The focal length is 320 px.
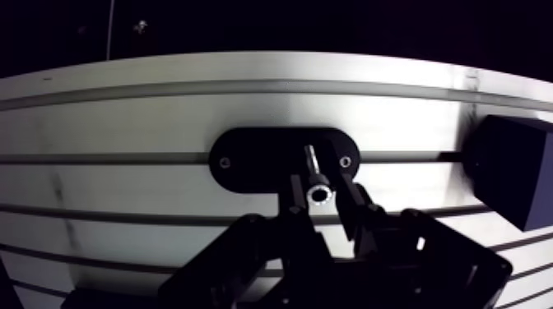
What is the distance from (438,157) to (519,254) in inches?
7.28

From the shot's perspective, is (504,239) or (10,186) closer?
(10,186)

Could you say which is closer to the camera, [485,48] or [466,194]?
[485,48]

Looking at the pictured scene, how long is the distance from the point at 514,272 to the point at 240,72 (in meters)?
0.37

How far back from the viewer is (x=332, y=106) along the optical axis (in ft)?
0.70

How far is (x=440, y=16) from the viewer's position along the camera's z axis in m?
0.20

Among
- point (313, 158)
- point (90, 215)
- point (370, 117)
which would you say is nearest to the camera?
point (313, 158)

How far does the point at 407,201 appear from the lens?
235 millimetres

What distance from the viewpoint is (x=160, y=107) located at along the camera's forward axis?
21.2 centimetres

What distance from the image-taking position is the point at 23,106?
211 millimetres

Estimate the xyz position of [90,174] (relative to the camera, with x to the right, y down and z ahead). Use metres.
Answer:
(-0.139, 0.014, 0.225)

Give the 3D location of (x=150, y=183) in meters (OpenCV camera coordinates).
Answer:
(-0.086, 0.020, 0.228)

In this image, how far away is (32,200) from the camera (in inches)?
9.09

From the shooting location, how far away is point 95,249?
0.24 m

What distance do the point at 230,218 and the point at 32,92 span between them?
0.20m

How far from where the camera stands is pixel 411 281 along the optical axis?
0.08 metres

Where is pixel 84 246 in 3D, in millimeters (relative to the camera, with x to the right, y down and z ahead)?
(-163, 80, 244)

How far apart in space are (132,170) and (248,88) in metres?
0.11

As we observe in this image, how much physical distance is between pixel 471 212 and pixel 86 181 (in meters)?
0.34

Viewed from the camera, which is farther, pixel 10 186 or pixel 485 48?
pixel 10 186

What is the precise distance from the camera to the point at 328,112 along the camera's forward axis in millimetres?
215

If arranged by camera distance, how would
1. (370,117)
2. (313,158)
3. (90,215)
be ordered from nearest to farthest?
(313,158), (370,117), (90,215)
